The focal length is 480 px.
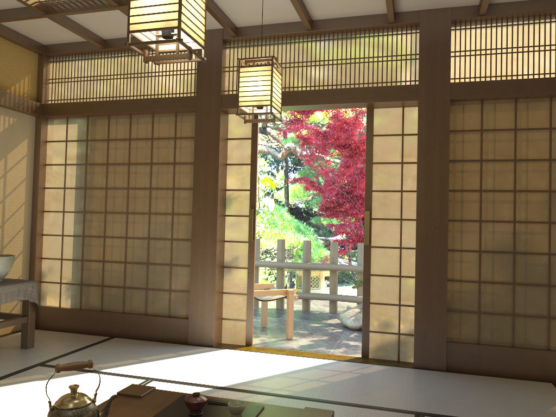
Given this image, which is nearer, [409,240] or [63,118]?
[409,240]

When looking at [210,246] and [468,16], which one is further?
[210,246]

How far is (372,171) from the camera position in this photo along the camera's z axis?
4.32m

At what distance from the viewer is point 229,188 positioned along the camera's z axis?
4696mm

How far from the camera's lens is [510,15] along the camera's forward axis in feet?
12.8

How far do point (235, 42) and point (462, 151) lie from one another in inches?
91.4

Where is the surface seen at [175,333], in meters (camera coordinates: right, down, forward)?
(-0.98, 1.20, 4.62)

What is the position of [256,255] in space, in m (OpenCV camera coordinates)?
(-0.33, 0.71, 7.30)

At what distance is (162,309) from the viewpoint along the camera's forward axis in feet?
15.5

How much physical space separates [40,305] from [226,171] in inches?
97.5

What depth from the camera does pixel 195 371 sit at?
371 cm

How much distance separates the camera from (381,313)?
4259 millimetres

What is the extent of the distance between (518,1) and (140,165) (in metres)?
3.67

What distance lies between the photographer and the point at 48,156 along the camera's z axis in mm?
5163

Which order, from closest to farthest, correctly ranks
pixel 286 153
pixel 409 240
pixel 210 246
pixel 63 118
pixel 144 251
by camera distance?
pixel 409 240
pixel 210 246
pixel 144 251
pixel 63 118
pixel 286 153

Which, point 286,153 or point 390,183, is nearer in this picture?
point 390,183

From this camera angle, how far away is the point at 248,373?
3.70 metres

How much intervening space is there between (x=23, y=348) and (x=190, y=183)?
2.08 metres

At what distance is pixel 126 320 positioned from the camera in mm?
4774

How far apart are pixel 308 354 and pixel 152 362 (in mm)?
1359

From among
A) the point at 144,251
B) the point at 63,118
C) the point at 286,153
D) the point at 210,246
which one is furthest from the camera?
the point at 286,153

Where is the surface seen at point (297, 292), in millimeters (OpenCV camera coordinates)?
(281, 1232, 7024)

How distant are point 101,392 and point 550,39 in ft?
14.1
